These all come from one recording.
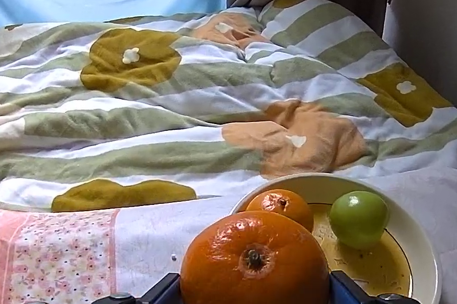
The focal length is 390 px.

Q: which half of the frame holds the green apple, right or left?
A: Right
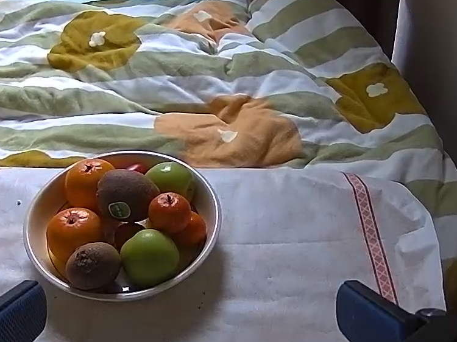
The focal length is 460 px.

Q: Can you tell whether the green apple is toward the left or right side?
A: Left
